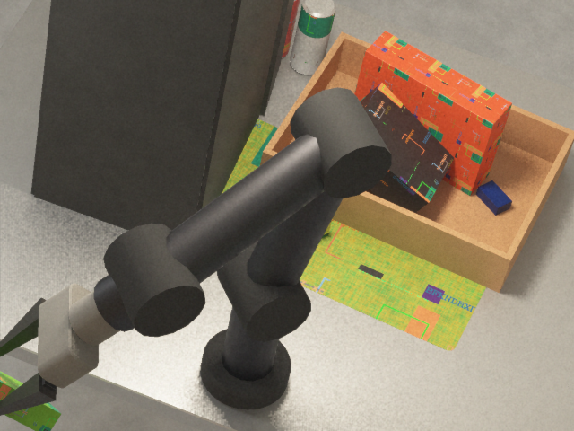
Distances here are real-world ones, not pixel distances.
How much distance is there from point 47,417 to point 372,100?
2.498 feet

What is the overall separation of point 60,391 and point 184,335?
2.625 feet

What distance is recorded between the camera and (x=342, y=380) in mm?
3189

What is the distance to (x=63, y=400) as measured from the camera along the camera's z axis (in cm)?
393.3

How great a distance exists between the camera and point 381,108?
3.390 meters

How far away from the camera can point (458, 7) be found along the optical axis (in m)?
4.751

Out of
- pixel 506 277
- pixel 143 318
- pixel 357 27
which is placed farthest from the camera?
pixel 357 27

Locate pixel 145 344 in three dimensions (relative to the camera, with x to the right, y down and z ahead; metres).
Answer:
(-0.198, 0.181, 3.177)

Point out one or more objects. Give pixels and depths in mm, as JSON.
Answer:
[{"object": "can", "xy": [312, 35], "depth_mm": 3507}, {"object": "box", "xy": [440, 106], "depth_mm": 3374}]

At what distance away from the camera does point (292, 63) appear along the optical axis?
357.2cm

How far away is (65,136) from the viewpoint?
10.528ft

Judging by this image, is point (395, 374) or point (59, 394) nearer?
point (395, 374)

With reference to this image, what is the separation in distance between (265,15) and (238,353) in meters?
0.484

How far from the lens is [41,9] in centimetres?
358.2

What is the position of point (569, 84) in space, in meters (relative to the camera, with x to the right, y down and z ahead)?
(0.582, -0.268, 4.650)

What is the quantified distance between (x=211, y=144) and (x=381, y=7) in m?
1.647

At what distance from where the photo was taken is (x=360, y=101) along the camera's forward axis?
345.8cm

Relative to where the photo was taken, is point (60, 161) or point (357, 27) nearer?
point (60, 161)
